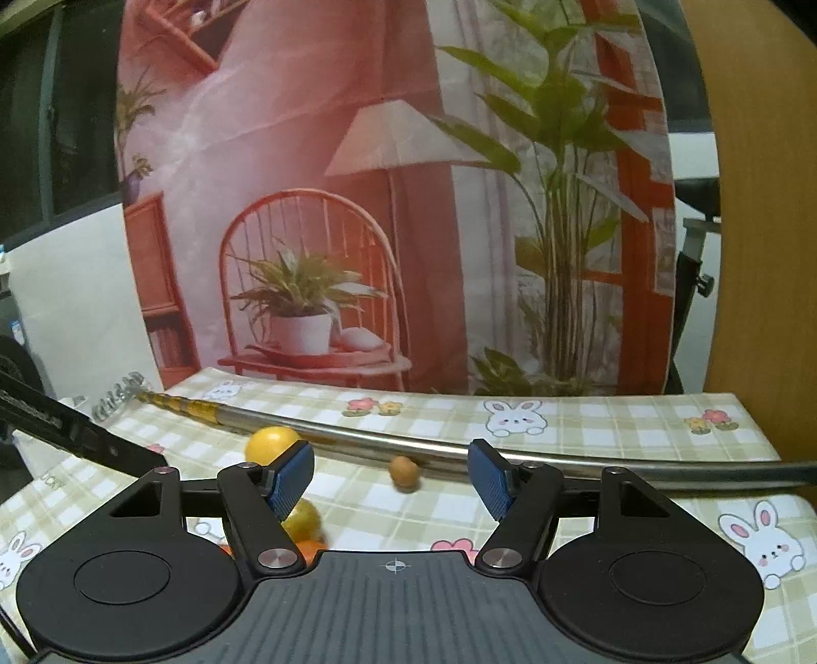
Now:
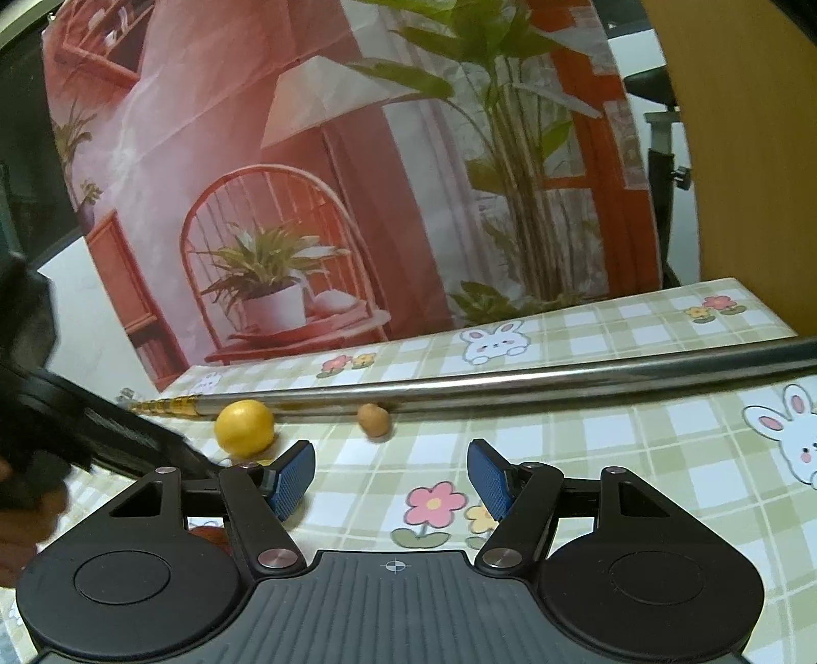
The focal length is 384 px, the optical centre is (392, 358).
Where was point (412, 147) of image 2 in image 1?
[470, 213]
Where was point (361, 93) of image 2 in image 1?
[435, 148]
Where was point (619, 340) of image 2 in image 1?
[626, 439]
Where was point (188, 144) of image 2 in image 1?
[253, 149]
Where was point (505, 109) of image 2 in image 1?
[563, 196]
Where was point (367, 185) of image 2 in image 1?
[419, 238]
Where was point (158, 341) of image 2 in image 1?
[174, 332]
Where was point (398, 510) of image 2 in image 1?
hidden
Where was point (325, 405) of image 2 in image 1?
[356, 446]
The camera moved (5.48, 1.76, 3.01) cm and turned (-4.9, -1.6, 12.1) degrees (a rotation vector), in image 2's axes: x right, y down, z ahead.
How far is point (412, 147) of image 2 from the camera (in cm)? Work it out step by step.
Same point in image 1: (470, 213)
Lens distortion: too large to triangulate
Depth by eye ≈ 53.3 cm
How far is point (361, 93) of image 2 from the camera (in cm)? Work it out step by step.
Same point in image 1: (435, 148)
Lens distortion: too large to triangulate
Depth by eye ≈ 49.6 cm
